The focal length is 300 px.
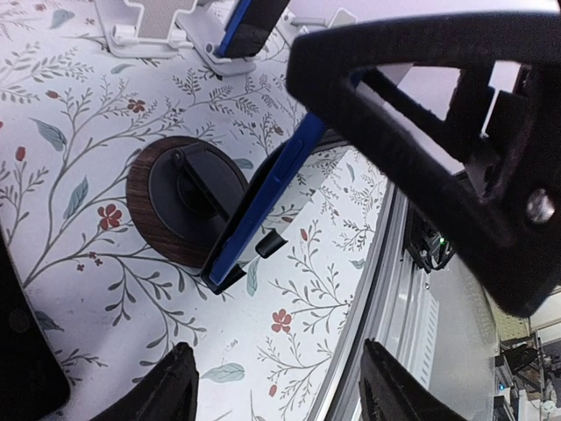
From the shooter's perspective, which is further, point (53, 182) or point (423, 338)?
point (423, 338)

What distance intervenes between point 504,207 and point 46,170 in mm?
197

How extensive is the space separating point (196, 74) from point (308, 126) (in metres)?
0.20

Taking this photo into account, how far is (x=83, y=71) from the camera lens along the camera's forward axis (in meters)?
0.17

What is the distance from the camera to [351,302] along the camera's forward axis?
256mm

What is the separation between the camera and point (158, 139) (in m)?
0.19

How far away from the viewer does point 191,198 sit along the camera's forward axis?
176mm

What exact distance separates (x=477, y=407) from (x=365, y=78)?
0.58 metres

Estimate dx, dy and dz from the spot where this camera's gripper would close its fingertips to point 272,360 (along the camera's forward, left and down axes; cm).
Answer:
(8.6, 0.4, 5.0)

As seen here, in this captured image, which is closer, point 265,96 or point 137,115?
point 137,115

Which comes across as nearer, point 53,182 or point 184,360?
point 184,360

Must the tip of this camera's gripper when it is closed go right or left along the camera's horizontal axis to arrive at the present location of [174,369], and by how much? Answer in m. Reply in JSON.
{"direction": "left", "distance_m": 0.030}

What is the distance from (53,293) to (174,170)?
0.336 feet

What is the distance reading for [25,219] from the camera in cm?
11.6

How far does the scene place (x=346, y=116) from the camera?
61 mm

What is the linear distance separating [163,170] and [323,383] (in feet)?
0.62

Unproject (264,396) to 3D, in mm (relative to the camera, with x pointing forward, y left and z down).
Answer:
(163, 8, 120)

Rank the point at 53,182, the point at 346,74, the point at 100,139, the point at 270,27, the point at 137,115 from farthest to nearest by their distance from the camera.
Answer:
the point at 270,27 > the point at 137,115 > the point at 100,139 > the point at 53,182 > the point at 346,74

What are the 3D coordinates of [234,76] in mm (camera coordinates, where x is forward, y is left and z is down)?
(282, 44, -131)

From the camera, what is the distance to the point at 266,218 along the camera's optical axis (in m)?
0.11

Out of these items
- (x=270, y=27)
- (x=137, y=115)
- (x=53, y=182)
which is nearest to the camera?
(x=53, y=182)

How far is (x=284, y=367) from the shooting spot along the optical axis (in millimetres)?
183

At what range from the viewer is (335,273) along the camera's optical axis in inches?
10.14

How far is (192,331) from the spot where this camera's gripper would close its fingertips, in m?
0.08

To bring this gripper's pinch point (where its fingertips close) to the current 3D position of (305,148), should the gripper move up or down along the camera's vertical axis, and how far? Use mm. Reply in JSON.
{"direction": "up", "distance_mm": 69}

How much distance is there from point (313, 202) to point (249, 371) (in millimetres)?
164

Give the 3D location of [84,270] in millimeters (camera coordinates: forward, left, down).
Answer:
(129, 99, 33)
